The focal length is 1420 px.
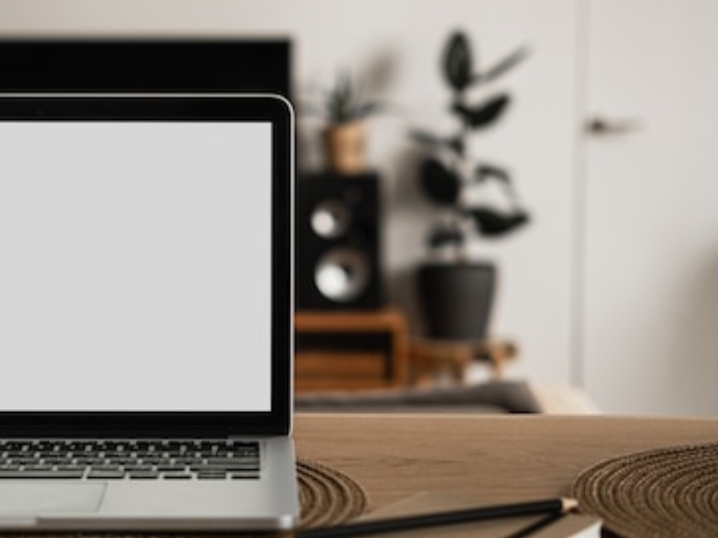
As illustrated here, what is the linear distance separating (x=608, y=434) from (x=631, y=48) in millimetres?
3880

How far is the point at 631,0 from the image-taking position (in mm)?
4769

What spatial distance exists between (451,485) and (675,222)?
408 cm

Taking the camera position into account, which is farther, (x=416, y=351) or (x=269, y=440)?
(x=416, y=351)

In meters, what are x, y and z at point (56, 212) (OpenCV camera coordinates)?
(-0.21, -0.04, 0.98)

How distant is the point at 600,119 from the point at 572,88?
14 cm

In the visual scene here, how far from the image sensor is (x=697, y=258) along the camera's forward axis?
4.85m

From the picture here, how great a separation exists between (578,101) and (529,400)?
2.85 meters

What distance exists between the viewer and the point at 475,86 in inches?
183

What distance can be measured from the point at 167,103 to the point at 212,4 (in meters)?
3.77

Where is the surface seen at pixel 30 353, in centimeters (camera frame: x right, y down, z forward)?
(-23, 6, 96)

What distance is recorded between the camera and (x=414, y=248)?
4.79 m

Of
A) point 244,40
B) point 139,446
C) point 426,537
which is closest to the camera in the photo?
point 426,537

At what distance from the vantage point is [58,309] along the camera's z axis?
3.19 feet

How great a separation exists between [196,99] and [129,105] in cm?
5

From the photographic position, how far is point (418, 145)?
4.75m

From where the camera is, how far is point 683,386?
4.90 m

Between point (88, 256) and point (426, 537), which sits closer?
point (426, 537)

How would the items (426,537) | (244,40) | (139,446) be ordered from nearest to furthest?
(426,537) → (139,446) → (244,40)

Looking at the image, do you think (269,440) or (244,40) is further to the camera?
(244,40)

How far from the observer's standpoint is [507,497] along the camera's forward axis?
0.86 metres

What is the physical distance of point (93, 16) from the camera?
4.63m

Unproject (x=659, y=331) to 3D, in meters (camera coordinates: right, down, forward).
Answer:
(1.01, 0.21, 4.87)
